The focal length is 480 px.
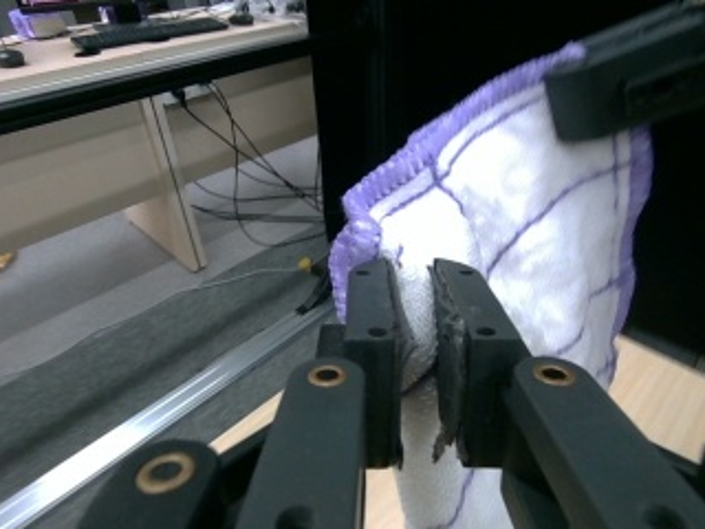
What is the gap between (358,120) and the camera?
1.358m

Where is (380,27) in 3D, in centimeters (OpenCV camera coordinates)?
(6.7, -57.0, 114.4)

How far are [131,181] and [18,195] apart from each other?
28.1 cm

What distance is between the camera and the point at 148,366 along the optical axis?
133.7 cm

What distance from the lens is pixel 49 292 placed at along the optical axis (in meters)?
1.625

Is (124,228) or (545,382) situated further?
(124,228)

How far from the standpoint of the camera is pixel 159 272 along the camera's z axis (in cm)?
168.6

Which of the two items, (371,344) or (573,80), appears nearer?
(371,344)

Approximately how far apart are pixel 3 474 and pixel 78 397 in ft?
0.723

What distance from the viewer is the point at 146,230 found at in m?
1.853

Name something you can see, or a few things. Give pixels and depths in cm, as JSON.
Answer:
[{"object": "cloth", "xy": [521, 221], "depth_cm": 12.5}]

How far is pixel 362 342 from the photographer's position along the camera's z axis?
0.247 ft

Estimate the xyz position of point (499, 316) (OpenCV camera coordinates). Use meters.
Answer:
(0.025, 0.009, 0.081)

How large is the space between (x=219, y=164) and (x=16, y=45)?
62.5 cm

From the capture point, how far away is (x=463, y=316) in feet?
0.264

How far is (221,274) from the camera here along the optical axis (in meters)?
1.662

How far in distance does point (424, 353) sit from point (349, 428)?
39mm

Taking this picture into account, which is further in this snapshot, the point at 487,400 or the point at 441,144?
the point at 441,144
